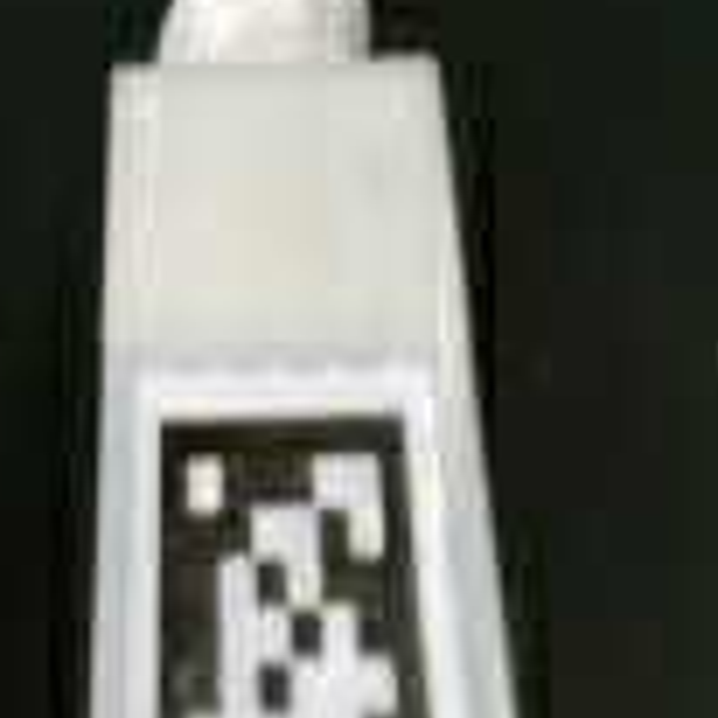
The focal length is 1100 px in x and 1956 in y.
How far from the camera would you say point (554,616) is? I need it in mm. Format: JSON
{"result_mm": 126}
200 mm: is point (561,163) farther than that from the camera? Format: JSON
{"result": false}
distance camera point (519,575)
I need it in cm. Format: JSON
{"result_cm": 12.7}
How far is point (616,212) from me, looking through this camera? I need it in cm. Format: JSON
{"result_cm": 14.8}
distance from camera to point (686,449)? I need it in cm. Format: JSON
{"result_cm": 13.6}
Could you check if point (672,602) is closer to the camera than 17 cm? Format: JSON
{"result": true}
